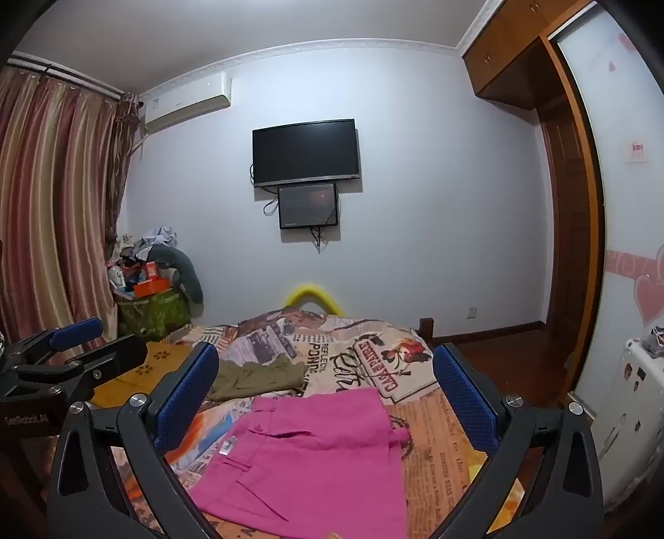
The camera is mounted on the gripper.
The camera is separated from the surface at x=391, y=151 by 1.62 metres.
Looking through the camera, the surface at x=186, y=195 is about 1.77 metres away.
The surface at x=330, y=195 lies at roughly 1.63 metres from the camera.
The actual distance between the surface at x=150, y=168 and the surface at x=527, y=260 is close to 3.37 metres.
The surface at x=433, y=154 sits 1.60 metres from the camera.
The distance of the surface at x=330, y=195 from the surface at x=186, y=195 is about 1.16 metres.
The camera is separated from the surface at x=527, y=260 by 1.67 metres.
In this image, the depth of the surface at x=150, y=168 is roughly 1.75 metres.
